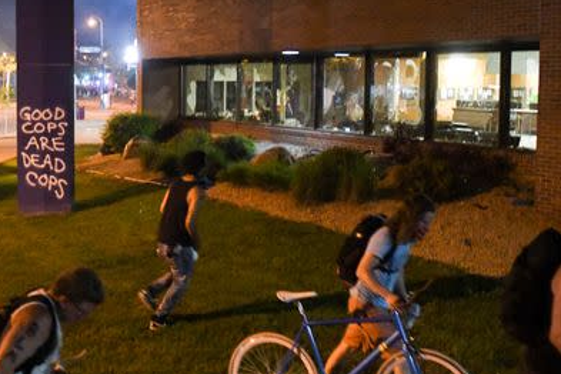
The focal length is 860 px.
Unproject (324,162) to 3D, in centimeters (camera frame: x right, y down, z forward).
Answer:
(71, -41, 1422)

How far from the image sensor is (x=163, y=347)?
760 centimetres

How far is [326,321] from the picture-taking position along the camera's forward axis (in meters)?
5.78

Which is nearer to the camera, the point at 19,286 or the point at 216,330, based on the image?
the point at 216,330

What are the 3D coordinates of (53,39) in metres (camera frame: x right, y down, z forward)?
(-4.05, -2.64, 14.95)

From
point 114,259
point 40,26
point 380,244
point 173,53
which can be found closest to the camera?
point 380,244

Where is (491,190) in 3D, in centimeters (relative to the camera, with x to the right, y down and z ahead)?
(336, 4, 1442)

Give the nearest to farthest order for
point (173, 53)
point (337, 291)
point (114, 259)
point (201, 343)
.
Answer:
point (201, 343)
point (337, 291)
point (114, 259)
point (173, 53)

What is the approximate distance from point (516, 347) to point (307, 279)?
297 centimetres

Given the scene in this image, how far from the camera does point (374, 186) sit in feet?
45.7

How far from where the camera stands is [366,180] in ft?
45.2

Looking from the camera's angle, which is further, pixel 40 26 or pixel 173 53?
pixel 173 53

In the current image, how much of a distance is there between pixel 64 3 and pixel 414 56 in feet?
24.6

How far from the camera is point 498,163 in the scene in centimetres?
1493

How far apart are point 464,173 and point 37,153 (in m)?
7.31

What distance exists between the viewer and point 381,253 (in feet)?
18.9

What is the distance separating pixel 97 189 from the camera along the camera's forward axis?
1781cm

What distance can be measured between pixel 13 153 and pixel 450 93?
662 inches

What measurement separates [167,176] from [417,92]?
5.57 m

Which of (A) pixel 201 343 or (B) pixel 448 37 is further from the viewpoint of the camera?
(B) pixel 448 37

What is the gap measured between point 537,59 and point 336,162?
4176 mm

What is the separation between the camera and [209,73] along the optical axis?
26.6m

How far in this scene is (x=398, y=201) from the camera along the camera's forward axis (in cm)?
1360
